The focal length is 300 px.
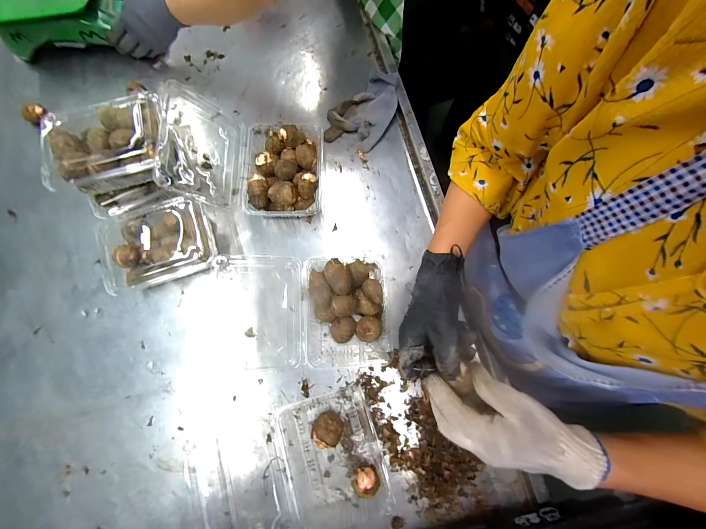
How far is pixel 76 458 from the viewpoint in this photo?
17.94 inches

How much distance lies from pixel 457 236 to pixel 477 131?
0.123 metres

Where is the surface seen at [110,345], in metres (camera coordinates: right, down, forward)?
(-0.405, 0.134, 0.499)

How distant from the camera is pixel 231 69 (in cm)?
63.8

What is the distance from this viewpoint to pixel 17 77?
0.623 m

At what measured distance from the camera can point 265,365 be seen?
48.4 cm

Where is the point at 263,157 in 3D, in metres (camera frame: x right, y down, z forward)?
(-0.156, -0.186, 0.522)

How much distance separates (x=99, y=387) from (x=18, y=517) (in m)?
0.190

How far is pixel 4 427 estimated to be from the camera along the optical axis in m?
0.460

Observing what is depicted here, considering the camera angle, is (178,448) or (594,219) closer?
(594,219)

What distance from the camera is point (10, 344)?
0.493 metres

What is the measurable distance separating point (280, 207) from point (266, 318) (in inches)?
7.49

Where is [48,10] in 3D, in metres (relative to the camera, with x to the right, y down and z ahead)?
(-0.552, -0.460, 0.541)

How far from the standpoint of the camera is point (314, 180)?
486mm

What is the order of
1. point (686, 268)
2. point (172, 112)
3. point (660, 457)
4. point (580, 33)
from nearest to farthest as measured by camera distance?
point (686, 268) < point (580, 33) < point (660, 457) < point (172, 112)

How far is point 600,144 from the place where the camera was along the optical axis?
0.690 feet

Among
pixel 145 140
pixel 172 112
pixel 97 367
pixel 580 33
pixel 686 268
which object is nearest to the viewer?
pixel 686 268

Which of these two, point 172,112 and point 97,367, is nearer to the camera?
point 97,367

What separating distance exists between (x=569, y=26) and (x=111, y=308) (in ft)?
2.234

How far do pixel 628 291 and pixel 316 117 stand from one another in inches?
23.09

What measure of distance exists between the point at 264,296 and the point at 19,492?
0.444m

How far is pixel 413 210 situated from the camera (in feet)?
1.811

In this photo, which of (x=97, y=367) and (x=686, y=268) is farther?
(x=97, y=367)
